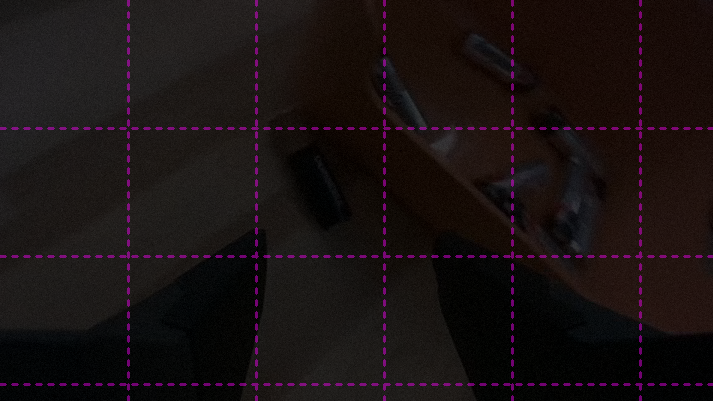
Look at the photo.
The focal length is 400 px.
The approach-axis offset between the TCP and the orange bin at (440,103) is 11 cm.
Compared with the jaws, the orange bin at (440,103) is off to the right.
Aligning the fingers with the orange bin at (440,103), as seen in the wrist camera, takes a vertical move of 2 cm up.
